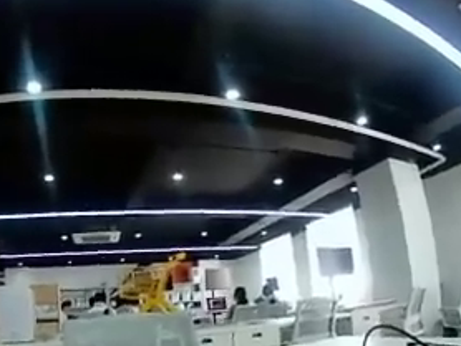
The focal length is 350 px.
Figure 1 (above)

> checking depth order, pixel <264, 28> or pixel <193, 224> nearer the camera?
Pixel <264, 28>.
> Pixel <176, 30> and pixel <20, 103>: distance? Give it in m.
1.60 m.
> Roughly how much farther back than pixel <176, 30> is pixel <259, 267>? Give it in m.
3.96 m.
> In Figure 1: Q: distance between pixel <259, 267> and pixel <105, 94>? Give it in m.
4.75 m.
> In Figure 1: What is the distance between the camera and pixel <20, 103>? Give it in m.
2.84 m.
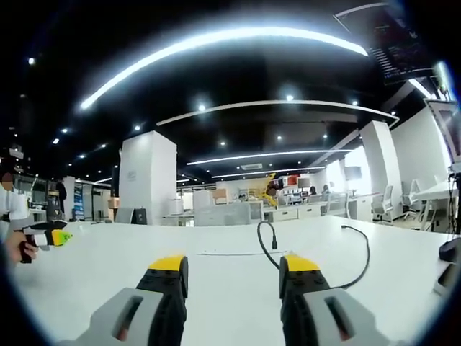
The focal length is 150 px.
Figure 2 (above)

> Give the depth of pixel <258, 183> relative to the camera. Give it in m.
5.61 m.
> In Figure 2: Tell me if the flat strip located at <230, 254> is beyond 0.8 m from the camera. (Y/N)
N.
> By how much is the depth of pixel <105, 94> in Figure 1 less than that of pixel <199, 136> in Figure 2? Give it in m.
1.41 m.
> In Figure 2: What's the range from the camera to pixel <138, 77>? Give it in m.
1.68 m.
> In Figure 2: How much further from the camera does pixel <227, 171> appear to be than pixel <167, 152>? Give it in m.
2.08 m.
